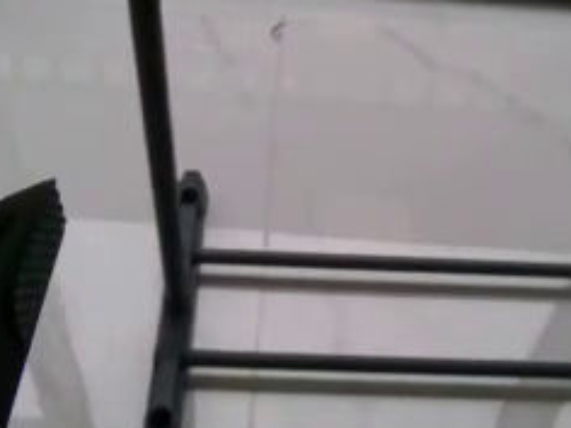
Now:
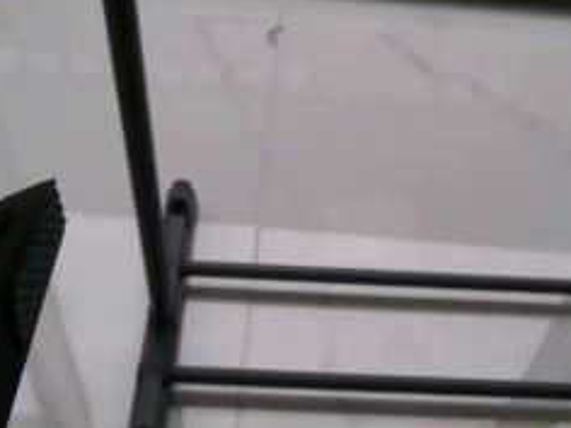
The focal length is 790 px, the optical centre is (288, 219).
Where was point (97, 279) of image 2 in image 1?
[111, 267]
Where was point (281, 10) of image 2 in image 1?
[285, 6]
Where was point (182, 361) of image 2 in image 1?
[197, 345]
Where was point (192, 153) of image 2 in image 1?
[201, 144]
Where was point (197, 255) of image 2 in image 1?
[208, 243]
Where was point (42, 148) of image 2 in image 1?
[48, 147]
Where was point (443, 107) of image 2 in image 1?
[446, 99]
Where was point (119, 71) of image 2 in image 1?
[143, 55]
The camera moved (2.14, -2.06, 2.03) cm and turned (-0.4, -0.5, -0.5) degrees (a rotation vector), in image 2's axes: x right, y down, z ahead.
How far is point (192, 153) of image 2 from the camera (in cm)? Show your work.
Same point in image 1: (201, 144)
Lens distortion: small
Without the rotation = (201, 144) rotated by (0.4, 0.5, 0.5) degrees = (209, 138)
Parallax in x = 209 - 192 = 17 px
Pixels from centre = 209 - 288 = -79 px
Depth = (focal length * move right - pixels from centre * move ahead) / parallax = (790 * 2.14 - (-79) * 2.03) / 17 = (1690.6 - (-160.37)) / 17 = 1850.97 / 17 = 108.9 cm
